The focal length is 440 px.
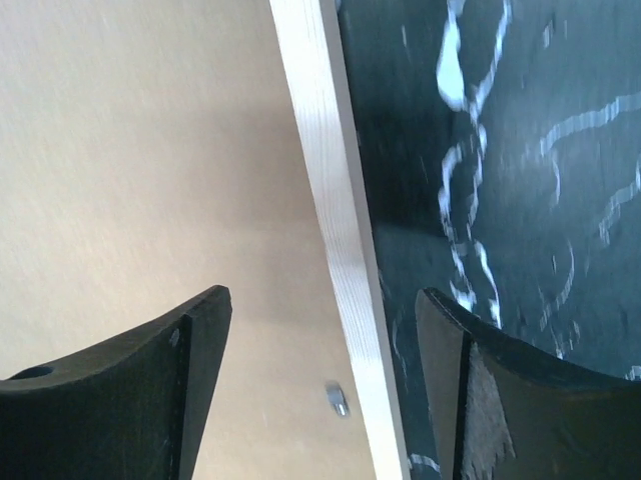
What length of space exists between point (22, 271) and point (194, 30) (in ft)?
0.535

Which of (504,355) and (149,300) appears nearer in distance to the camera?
(504,355)

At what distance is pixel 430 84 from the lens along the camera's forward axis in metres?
0.145

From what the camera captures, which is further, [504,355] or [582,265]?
[582,265]

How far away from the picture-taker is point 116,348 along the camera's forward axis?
92 mm

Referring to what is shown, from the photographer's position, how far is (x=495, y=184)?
156 millimetres

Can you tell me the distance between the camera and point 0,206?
0.213 metres

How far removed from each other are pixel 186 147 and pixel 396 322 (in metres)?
0.117

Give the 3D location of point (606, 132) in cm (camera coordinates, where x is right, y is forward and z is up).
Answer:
(9.5, 13.9, 3.6)

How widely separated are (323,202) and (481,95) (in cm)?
6.4

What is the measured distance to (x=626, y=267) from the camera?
6.31 inches

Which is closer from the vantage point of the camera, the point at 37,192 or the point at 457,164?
the point at 457,164

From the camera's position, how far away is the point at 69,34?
0.522 ft

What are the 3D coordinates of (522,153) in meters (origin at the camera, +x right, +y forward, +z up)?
(0.071, 0.148, 0.030)

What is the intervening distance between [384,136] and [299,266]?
66 mm

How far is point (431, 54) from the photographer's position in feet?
0.459

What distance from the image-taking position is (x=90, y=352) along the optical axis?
0.296ft
